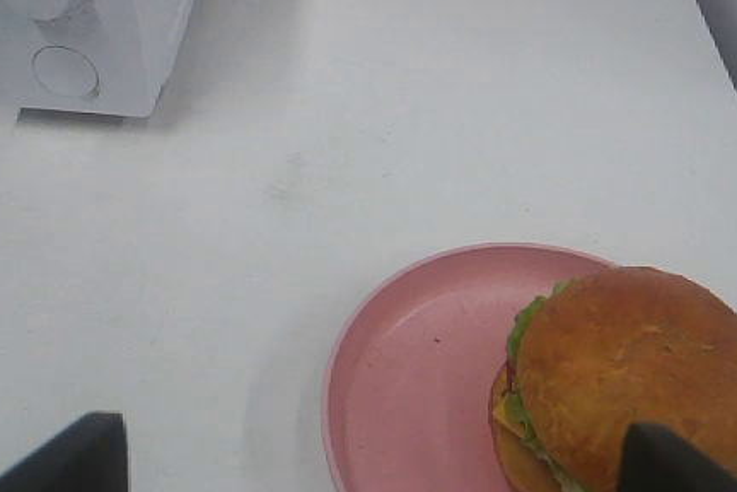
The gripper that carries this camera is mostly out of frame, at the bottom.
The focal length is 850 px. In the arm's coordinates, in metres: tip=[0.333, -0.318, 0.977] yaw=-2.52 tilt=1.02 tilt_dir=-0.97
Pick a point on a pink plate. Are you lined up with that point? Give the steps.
Pink plate: pixel (400, 439)
Going straight down, the gripper lands: below the picture
Offset right in the picture ~ 0.024 m
Offset up in the picture ~ 0.122 m
Picture right, in the arm's axes = (cos(yaw), sin(yaw)) = (cos(-2.52), sin(-2.52)) = (-0.813, -0.582)
Picture up, in the arm's axes = (-sin(yaw), cos(yaw)) = (0.582, -0.813)
Move = offset right * picture right + offset up * picture up = 0.024 * (-0.813, -0.582) + 0.122 * (0.582, -0.813) = (0.051, -0.113) m
Goal = tip + move = (0.333, -0.318) + (0.051, -0.113) = (0.384, -0.431) m
Length of the move = sqrt(0.051**2 + (-0.113)**2) = 0.124 m
Lined up (within 0.02 m)? 0.124 >= 0.02, so no
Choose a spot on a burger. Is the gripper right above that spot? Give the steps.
Burger: pixel (638, 390)
Going straight down, the gripper lands: below the picture
Offset right in the picture ~ 0.103 m
Offset up in the picture ~ 0.101 m
Picture right, in the arm's axes = (cos(yaw), sin(yaw)) = (cos(-2.52), sin(-2.52)) = (-0.813, -0.582)
Picture up, in the arm's axes = (-sin(yaw), cos(yaw)) = (0.582, -0.813)
Move = offset right * picture right + offset up * picture up = 0.103 * (-0.813, -0.582) + 0.101 * (0.582, -0.813) = (-0.025, -0.142) m
Goal = tip + move = (0.333, -0.318) + (-0.025, -0.142) = (0.308, -0.460) m
Length of the move = sqrt((-0.025)**2 + (-0.142)**2) = 0.144 m
Lined up (within 0.02 m)? 0.144 >= 0.02, so no
